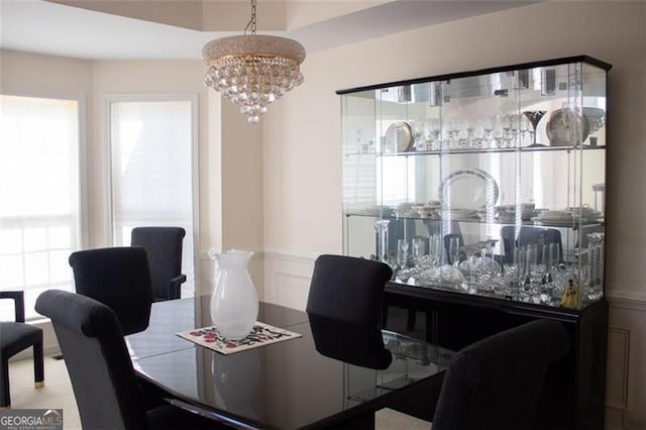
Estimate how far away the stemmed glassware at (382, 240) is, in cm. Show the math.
Endpoints: (382, 218), (381, 261)
Real size ≈ 27.7 cm
Apparent size = √((382 - 381)² + (261 - 218)²) = 43 px
Focal length ≈ 590 px
Distance from the camera = focal length · real size / apparent size = 590 · 27.7 / 43 = 380.1 cm
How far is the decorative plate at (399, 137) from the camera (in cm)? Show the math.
Endpoints: (399, 121), (399, 152)
Real size ≈ 19.7 cm
Apparent size = 152 - 121 = 31 px
Distance from the camera = focal length · real size / apparent size = 590 · 19.7 / 31 = 374.9 cm
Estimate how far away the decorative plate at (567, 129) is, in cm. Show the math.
Endpoints: (545, 126), (589, 126)
Real size ≈ 22.0 cm
Apparent size = 589 - 545 = 44 px
Distance from the camera = focal length · real size / apparent size = 590 · 22.0 / 44 = 295.0 cm
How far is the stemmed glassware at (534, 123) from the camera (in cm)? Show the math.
Endpoints: (534, 110), (536, 147)
Real size ≈ 19.5 cm
Apparent size = √((536 - 534)² + (147 - 110)²) = 37 px
Distance from the camera = focal length · real size / apparent size = 590 · 19.5 / 37 = 310.9 cm
